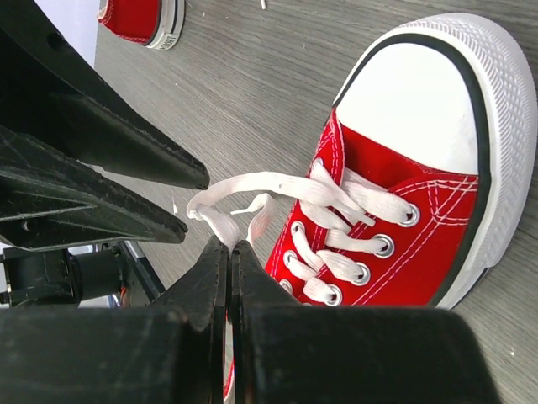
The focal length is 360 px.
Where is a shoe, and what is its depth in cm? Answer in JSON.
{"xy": [145, 21], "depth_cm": 32.3}
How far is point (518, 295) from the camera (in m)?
0.151
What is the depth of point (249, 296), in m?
0.084
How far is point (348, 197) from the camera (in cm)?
16.0
